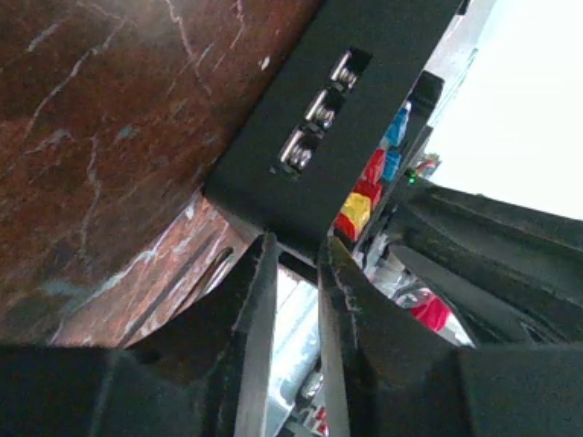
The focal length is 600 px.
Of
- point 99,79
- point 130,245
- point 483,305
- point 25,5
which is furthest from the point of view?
point 483,305

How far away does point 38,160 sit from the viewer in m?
0.086

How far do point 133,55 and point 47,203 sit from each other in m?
0.027

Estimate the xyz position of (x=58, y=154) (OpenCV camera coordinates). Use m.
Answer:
(-0.035, -0.010, 0.089)

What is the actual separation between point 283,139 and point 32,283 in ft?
0.227

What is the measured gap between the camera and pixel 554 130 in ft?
2.460

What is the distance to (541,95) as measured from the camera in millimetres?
727

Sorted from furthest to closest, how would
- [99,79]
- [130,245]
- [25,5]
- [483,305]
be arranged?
[483,305] > [130,245] > [99,79] > [25,5]

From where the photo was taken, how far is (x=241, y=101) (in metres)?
0.142

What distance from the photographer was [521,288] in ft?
0.461

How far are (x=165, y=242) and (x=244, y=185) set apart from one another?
0.077 feet

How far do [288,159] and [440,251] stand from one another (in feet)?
0.149

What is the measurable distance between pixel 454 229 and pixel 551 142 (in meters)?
0.680

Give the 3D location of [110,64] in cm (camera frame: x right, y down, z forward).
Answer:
(-2.7, -2.3, 8.9)

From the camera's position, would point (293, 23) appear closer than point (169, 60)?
No

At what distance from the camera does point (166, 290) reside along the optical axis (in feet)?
0.538

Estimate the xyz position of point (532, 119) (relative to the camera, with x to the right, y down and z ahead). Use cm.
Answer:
(31.0, -12.8, 75.4)

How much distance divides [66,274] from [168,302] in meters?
0.061

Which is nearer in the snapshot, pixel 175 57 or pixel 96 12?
pixel 96 12

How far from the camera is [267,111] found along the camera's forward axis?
0.494ft

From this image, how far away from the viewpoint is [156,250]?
14.3cm

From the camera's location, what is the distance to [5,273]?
93 mm

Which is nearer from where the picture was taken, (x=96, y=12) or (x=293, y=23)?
(x=96, y=12)
